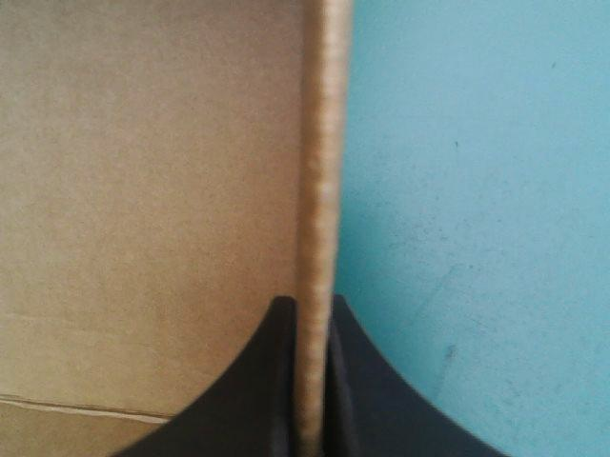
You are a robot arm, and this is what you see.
Q: depth of the point at column 374, row 245
A: About 336 millimeters
Q: How far away from the viewer does the point at column 404, row 159 sit?
A: About 343 millimeters
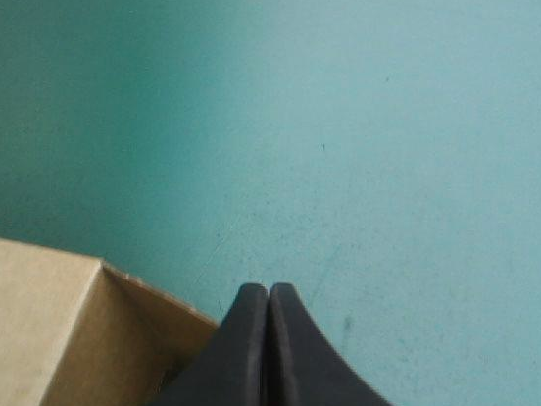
Q: depth of the point at column 256, row 195
A: About 400 millimeters
Q: How far away from the viewer does the point at column 308, row 133 sit?
A: About 420 millimeters
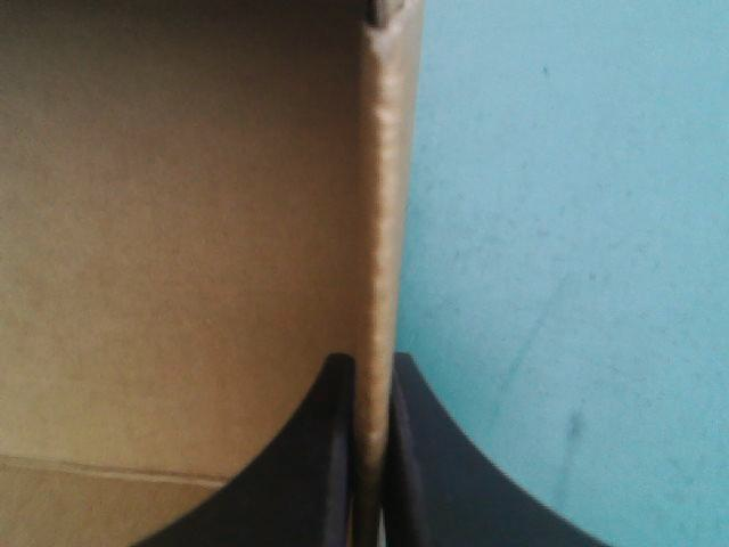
Q: depth of the point at column 625, row 475
A: About 219 millimeters
Q: How far away from the viewer does the point at column 638, row 481 sit?
A: About 219 millimeters
